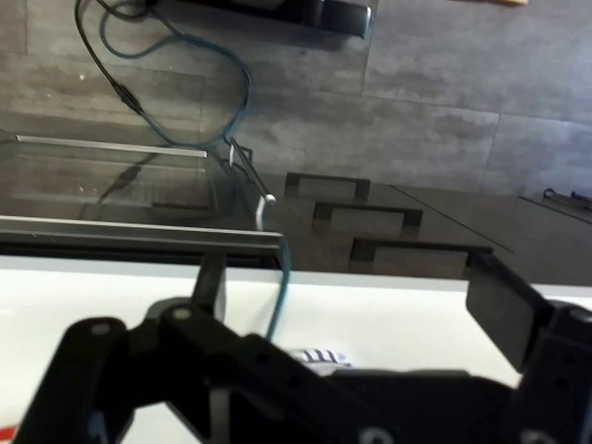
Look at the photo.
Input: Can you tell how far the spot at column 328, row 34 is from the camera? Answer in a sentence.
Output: Along the camera's viewing axis, the spot at column 328, row 34 is 4.2 feet out.
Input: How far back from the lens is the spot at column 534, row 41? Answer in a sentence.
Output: From the lens, the spot at column 534, row 41 is about 4.7 feet away.
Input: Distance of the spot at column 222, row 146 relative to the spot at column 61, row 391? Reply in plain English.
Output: Straight-line distance, the spot at column 61, row 391 to the spot at column 222, row 146: 4.2 feet.
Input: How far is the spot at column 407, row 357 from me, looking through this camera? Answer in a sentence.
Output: From the lens, the spot at column 407, row 357 is about 1.9 feet away.
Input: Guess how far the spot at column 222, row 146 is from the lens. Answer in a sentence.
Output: Looking through the camera, the spot at column 222, row 146 is about 4.3 feet away.
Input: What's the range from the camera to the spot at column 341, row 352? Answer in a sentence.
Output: The camera is separated from the spot at column 341, row 352 by 1.8 feet.
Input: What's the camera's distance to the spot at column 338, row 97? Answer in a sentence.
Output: The camera sees the spot at column 338, row 97 at a depth of 4.4 feet.
